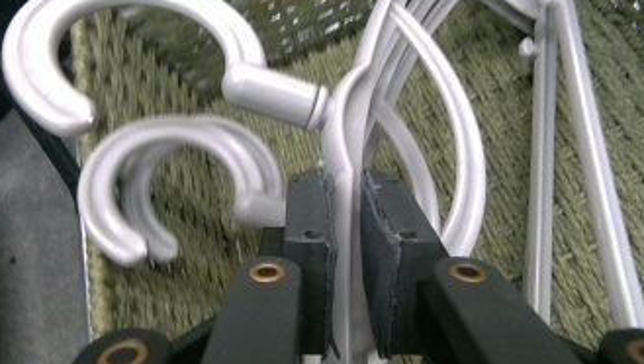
Q: Give an estimate of the distance between point (564, 231) and point (615, 96).
[A] 3.5 centimetres
[B] 7.8 centimetres
A: B
Q: Which is farther from the spot the photo was taken from, point (206, 222) or point (30, 314)?
[A] point (206, 222)
[B] point (30, 314)
A: B
Q: Which one is deeper in the image, point (586, 229) or point (34, 271)?
[A] point (586, 229)
[B] point (34, 271)
A: B
Q: distance from camera to point (564, 231)?
[A] 20.8 centimetres
[B] 5.0 centimetres
[C] 13.0 centimetres
[D] 8.1 centimetres
A: A
Q: please estimate depth for point (615, 96)
[A] 31.9 centimetres
[B] 45.3 centimetres
[C] 22.5 centimetres
A: C
Q: Along the viewing direction, how far away is point (230, 149)?
[A] 16.4 centimetres
[B] 10.4 centimetres
[C] 6.5 centimetres
[D] 26.0 centimetres
A: A
Q: Can you measure point (586, 229) to point (30, 314)?
[A] 65.0 centimetres
[B] 111.2 centimetres
[C] 38.0 centimetres
A: B
